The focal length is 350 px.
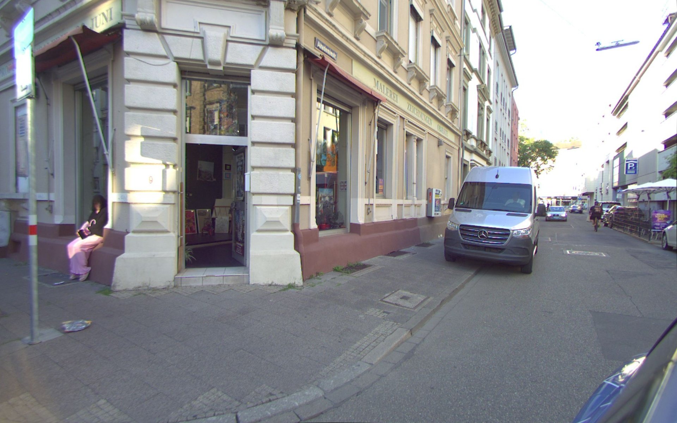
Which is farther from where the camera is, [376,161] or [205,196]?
[205,196]

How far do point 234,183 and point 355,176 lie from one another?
2948mm

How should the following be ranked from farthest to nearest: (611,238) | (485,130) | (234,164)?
1. (485,130)
2. (611,238)
3. (234,164)

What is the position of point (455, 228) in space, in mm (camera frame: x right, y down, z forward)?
(2997, 493, 8651)

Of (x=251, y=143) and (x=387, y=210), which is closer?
(x=251, y=143)

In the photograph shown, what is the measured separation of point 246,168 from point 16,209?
20.9 ft

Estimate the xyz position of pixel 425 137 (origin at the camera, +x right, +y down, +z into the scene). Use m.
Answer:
(3.33, -2.46, 12.74)

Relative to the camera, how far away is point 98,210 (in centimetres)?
626

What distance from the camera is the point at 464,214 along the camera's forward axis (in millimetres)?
8362

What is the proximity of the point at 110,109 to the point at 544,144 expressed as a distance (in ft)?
210

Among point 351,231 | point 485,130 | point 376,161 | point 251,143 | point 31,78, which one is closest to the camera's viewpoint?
point 31,78

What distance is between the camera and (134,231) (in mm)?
5486

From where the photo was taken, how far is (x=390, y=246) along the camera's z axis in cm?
962

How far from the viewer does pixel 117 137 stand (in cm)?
578

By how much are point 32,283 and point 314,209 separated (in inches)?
189

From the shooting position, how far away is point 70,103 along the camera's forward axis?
7.10 metres

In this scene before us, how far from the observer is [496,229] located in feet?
25.5

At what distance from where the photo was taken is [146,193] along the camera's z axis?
216 inches

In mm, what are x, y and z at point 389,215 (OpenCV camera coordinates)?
(1607, 223, 10151)

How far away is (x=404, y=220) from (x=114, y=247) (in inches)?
305

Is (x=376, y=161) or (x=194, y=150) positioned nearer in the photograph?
(x=376, y=161)

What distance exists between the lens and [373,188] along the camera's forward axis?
10.7 metres

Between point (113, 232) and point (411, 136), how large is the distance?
9.10m
